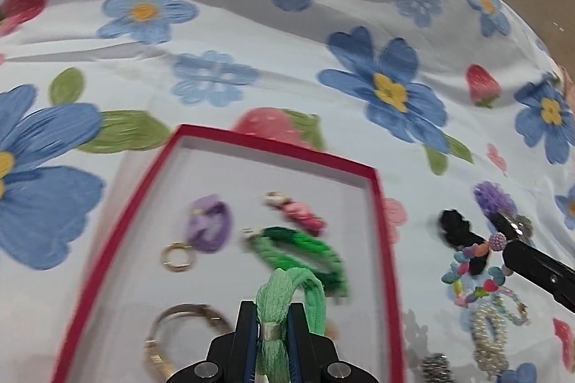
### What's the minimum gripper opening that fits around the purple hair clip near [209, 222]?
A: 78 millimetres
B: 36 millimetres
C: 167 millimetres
B

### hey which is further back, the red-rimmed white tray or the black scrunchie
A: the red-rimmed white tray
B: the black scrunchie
B

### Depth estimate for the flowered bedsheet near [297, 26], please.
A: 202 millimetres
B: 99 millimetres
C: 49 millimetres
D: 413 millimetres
D

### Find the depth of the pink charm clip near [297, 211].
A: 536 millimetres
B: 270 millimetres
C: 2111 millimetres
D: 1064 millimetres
B

